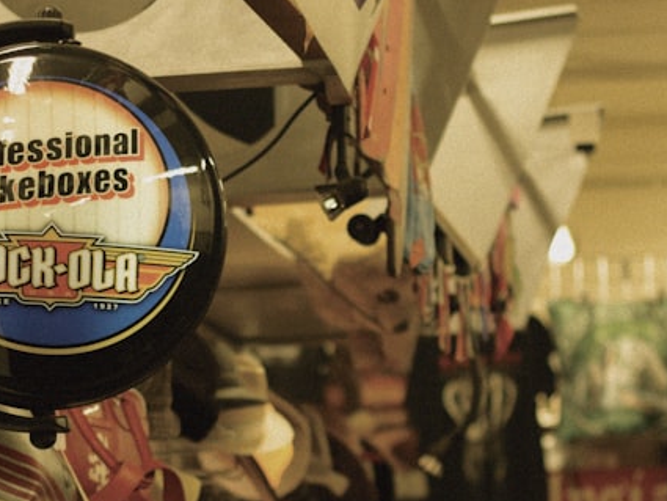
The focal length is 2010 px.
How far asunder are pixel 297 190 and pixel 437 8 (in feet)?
2.16

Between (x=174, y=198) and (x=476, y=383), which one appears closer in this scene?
(x=174, y=198)

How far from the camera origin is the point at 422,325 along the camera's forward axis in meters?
6.52

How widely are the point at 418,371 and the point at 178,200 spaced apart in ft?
26.5

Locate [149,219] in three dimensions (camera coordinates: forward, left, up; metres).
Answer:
(3.03, 0.28, 0.05)

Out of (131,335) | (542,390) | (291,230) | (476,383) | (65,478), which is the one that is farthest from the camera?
(542,390)

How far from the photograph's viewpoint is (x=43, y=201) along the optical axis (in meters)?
3.06

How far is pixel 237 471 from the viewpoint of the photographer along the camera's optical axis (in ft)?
18.0

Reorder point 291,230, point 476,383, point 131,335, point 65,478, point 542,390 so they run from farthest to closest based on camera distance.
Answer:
point 542,390 → point 476,383 → point 291,230 → point 65,478 → point 131,335

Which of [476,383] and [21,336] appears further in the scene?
[476,383]

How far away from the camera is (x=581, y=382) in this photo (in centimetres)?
1245

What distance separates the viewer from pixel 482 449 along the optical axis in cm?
1232

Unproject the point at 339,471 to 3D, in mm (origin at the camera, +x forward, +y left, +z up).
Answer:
(7145, -23, -788)

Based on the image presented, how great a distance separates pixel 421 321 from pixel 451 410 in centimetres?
490

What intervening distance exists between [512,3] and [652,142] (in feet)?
9.97

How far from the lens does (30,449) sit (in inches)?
139

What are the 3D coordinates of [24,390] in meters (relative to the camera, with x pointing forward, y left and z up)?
(3.00, 0.46, -0.21)

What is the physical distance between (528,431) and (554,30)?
656cm

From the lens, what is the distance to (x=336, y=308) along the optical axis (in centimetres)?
597

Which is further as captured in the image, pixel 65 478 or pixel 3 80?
pixel 65 478

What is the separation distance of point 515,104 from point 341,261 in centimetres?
80

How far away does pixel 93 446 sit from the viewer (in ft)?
13.1

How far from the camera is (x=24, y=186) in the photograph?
10.0 ft
